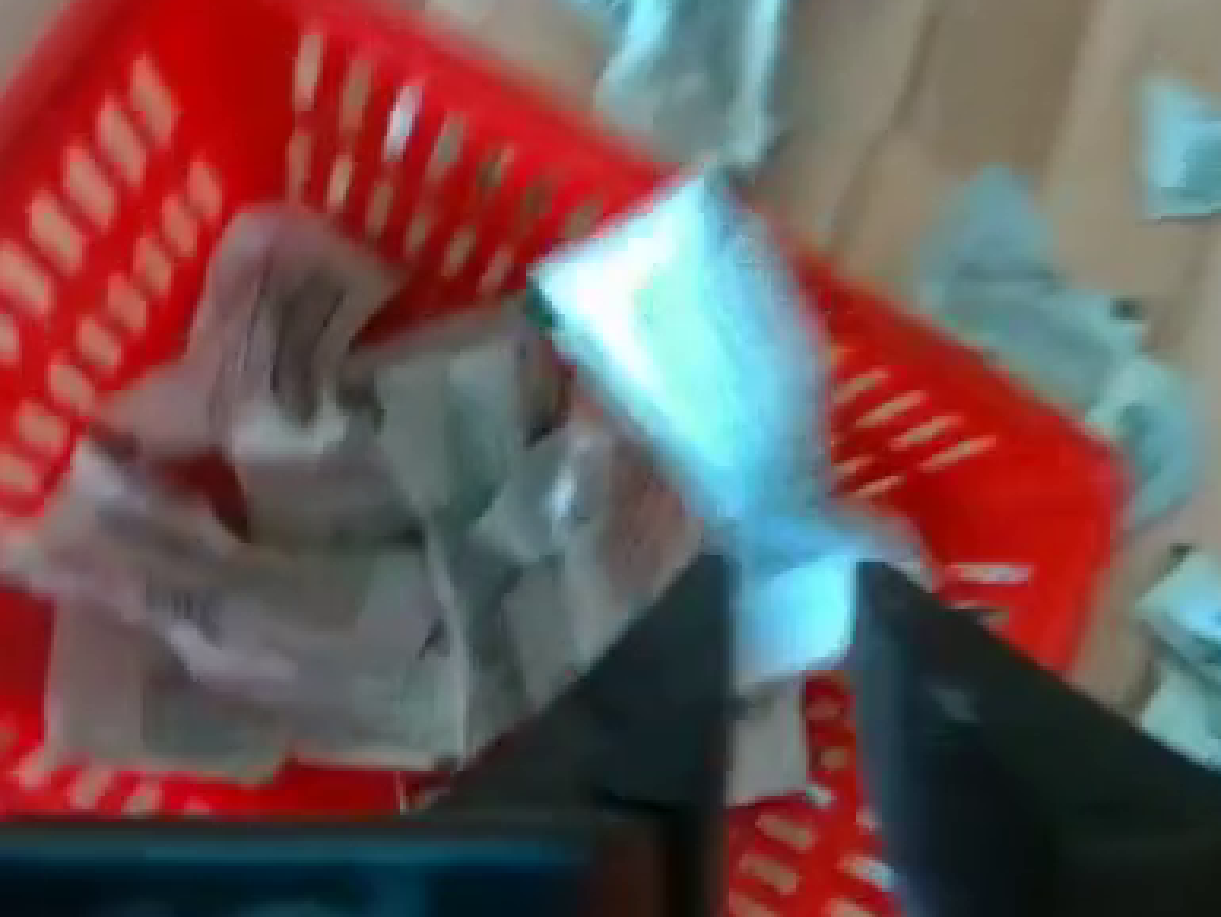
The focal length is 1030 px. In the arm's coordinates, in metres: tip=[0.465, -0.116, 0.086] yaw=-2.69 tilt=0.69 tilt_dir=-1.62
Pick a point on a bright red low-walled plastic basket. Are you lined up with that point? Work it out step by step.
Bright red low-walled plastic basket: at (229, 68)
Where the gripper would land if lowered straight down: (606, 647)
Gap right in the picture ≈ -0.066 m
Gap up in the picture ≈ 0.077 m
Picture right, in the arm's axes = (cos(yaw), sin(yaw)) = (cos(-2.69), sin(-2.69)) = (-0.900, -0.436)
Picture up, in the arm's axes = (-sin(yaw), cos(yaw)) = (0.436, -0.900)
Move = gap right × picture right + gap up × picture up = -0.066 × (-0.900, -0.436) + 0.077 × (0.436, -0.900) = (0.093, -0.041) m
Goal = tip + move = (0.465, -0.116) + (0.093, -0.041) = (0.558, -0.157) m
Length of the move = √(0.093² + (-0.041)²) = 0.102 m
Lined up (within 0.02 m)? 0.102 ≥ 0.02, so no
